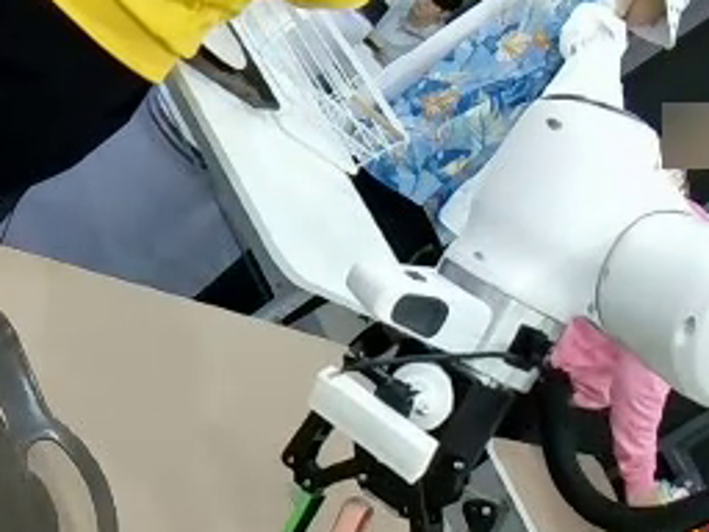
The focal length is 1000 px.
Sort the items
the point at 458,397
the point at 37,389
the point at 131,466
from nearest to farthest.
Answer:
the point at 458,397 < the point at 37,389 < the point at 131,466

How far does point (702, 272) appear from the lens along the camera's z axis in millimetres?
543

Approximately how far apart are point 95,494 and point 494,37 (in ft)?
5.948

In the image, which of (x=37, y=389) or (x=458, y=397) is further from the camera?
(x=37, y=389)

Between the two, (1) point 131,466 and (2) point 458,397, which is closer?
(2) point 458,397

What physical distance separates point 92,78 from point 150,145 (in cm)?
224.4

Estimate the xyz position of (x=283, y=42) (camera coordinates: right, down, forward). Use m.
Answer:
(-0.135, -0.461, 2.046)

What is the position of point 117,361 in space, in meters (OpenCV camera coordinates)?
(-0.188, 0.074, 0.782)

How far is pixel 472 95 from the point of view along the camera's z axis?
2204 mm

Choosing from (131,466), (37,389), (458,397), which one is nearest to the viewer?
(458,397)

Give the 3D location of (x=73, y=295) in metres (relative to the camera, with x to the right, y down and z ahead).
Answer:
(-0.224, 0.021, 0.785)

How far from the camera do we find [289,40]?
209.3 cm

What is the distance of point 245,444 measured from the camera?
879mm

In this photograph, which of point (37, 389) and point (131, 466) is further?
point (131, 466)

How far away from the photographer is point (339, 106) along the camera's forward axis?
2101mm

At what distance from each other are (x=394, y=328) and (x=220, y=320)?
46.7 cm

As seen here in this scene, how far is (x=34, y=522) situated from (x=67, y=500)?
47 mm

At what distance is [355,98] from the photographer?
2.153 m

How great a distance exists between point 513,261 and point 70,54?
27.79 inches

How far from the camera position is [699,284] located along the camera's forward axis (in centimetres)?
54.1

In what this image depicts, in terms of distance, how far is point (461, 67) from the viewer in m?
2.230

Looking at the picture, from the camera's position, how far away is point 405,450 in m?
0.520

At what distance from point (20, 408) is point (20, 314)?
0.358 feet
